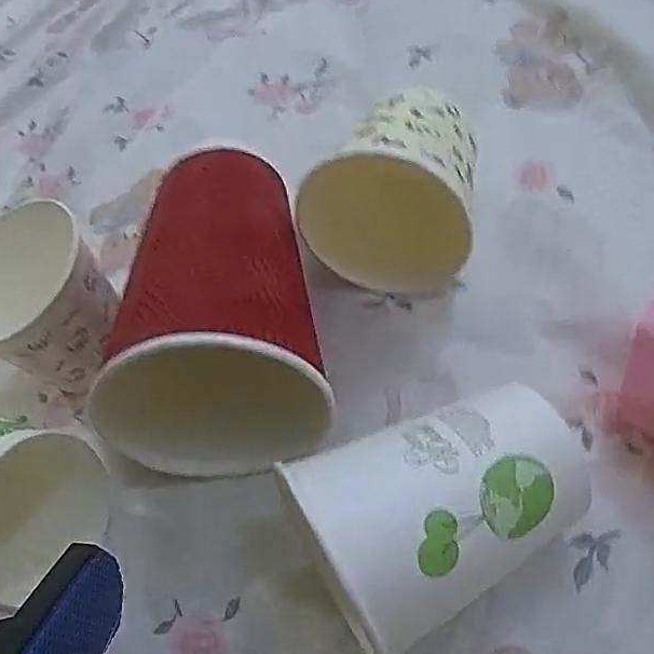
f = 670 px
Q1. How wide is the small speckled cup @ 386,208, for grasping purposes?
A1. 6.5 cm

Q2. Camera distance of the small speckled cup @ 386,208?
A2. 24.8 cm

